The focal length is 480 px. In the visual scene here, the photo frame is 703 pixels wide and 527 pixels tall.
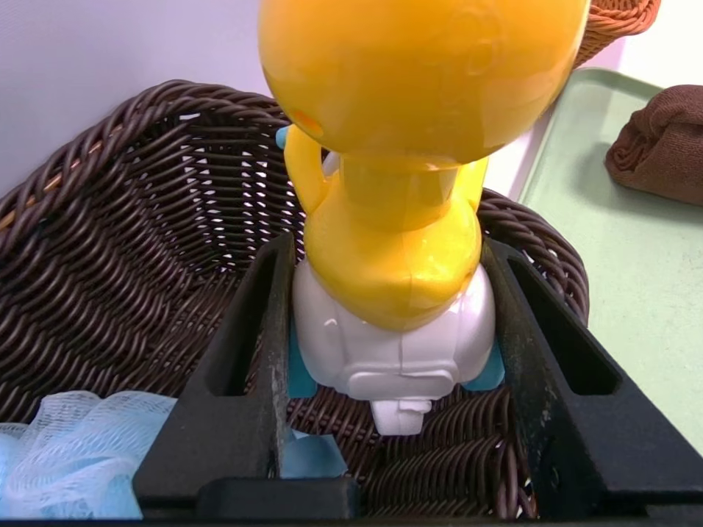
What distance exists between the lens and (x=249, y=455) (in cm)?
6.5

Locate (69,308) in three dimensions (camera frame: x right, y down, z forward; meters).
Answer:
(-0.112, 0.018, 0.186)

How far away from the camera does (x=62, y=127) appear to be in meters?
0.174

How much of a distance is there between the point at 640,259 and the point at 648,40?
294 millimetres

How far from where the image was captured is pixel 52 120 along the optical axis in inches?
6.67

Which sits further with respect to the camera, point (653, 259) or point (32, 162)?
point (653, 259)

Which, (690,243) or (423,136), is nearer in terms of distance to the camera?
(423,136)

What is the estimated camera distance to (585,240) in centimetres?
31.1

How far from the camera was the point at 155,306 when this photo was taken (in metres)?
0.233

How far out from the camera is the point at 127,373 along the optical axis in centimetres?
22.0

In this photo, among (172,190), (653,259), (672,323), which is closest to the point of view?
(172,190)

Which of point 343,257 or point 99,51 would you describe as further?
point 99,51

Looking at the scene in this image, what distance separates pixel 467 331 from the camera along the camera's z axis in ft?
0.318

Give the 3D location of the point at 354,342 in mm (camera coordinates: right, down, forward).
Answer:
(1, 16, 95)

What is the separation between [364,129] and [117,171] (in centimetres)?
15.7

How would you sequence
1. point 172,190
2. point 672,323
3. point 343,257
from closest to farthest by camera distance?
point 343,257 → point 172,190 → point 672,323

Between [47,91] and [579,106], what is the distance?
0.382 meters

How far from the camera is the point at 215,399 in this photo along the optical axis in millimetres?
74

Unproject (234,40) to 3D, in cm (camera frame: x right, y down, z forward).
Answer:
(-6.1, -11.6, 24.5)

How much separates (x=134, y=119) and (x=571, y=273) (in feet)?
0.579

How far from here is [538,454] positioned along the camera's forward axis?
0.262 ft

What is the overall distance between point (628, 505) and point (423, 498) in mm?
122

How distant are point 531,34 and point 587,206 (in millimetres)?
312
